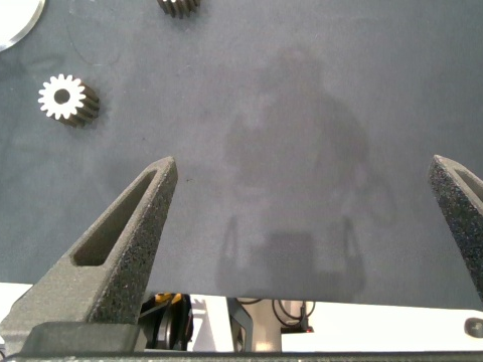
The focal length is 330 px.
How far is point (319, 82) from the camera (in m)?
0.316
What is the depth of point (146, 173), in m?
0.111
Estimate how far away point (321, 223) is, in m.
0.301
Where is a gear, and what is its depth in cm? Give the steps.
Pixel: (68, 100)
Opposite edges: (60, 120), (78, 80)
Size in the image = √((78 - 60)² + (120 - 80)²) = 44 px
Physical size ≈ 4.0 cm
Distance = focal length × physical size / size in the image = 330 × 4.0 / 44 = 30.0 cm
